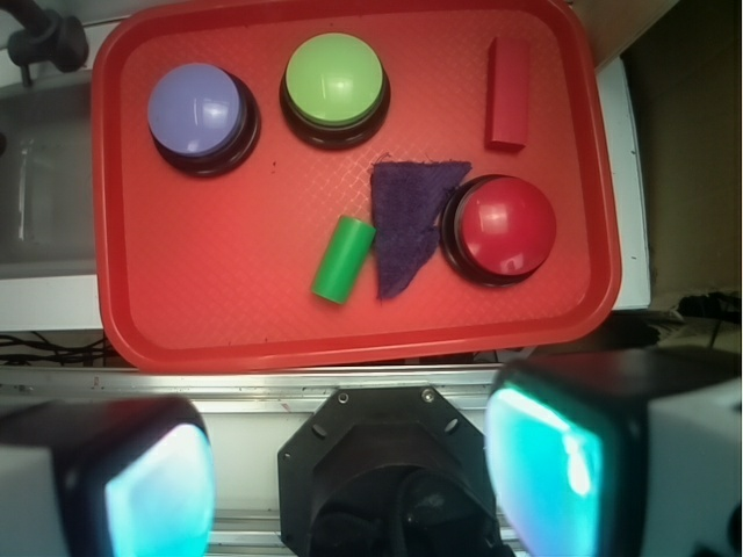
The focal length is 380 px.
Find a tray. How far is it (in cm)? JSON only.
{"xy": [233, 315], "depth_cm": 29.3}
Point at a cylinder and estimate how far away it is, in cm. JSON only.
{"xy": [343, 259], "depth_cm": 27.7}
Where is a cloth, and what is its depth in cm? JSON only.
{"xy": [406, 222], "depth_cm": 28.4}
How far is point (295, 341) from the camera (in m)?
0.293
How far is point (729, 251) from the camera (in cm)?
23.5
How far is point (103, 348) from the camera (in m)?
0.294
